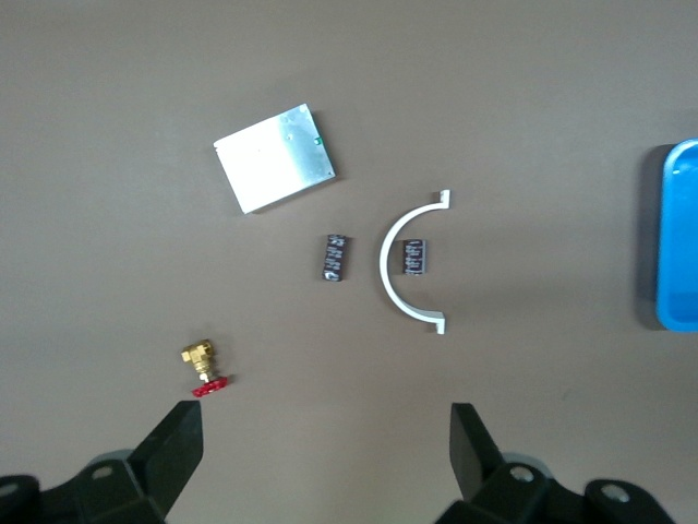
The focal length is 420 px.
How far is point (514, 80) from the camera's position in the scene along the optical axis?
56.8cm

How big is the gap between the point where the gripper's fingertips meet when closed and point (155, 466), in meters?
0.065

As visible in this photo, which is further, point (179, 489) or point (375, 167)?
point (375, 167)

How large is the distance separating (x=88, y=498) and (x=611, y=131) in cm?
68.1

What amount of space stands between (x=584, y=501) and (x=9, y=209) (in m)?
0.741

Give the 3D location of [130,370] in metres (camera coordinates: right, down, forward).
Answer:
(-0.331, 0.155, 0.626)

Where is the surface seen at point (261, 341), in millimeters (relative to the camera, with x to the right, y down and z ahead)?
(-134, 109, 621)

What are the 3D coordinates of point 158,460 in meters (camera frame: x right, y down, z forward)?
(-0.055, 0.054, 0.118)

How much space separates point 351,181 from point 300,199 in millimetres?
75

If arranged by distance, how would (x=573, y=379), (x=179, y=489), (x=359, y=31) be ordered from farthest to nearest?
1. (x=573, y=379)
2. (x=359, y=31)
3. (x=179, y=489)

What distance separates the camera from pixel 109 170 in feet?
1.912

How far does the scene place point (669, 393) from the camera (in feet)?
2.084

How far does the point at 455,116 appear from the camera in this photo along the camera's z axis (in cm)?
57.5

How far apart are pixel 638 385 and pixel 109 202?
2.692 ft

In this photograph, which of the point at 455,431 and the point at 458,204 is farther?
the point at 458,204

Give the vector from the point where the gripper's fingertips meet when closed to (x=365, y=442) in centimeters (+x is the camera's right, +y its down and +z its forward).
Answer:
(3.1, 20.7, 48.1)

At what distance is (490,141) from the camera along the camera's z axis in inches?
22.82

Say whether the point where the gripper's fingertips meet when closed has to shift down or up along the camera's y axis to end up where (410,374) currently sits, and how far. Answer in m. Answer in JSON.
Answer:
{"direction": "down", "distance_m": 0.099}

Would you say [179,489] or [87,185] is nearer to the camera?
[179,489]

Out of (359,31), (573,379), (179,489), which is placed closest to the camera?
(179,489)

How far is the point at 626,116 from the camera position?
575mm

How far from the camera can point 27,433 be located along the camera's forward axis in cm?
64.0

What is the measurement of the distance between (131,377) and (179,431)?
57.9 cm

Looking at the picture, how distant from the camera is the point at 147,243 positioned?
59.8 cm

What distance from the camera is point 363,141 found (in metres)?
0.579

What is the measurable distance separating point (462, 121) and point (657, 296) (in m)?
0.363

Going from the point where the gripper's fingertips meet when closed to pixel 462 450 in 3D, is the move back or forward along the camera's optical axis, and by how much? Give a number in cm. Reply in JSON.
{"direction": "back", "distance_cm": 3.1}
